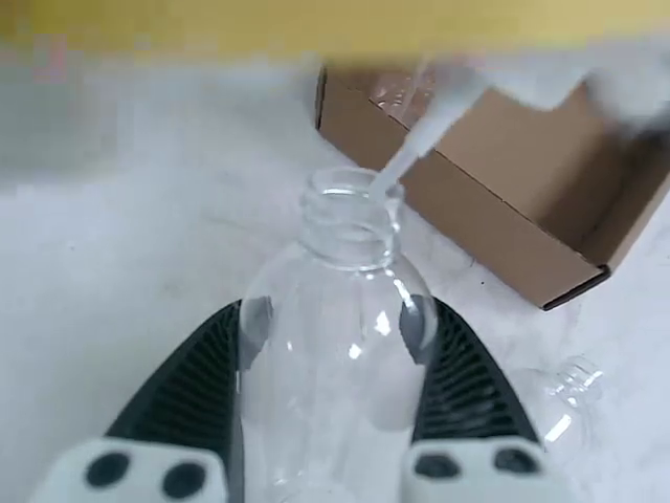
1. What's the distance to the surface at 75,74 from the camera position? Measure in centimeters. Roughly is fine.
27 cm.
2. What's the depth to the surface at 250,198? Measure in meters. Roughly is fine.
0.25 m.
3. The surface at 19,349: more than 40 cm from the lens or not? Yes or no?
No.
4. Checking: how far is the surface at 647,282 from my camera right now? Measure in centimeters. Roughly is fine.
26 cm.
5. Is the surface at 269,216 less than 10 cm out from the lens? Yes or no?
No.
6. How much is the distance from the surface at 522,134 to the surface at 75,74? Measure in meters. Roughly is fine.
0.26 m.
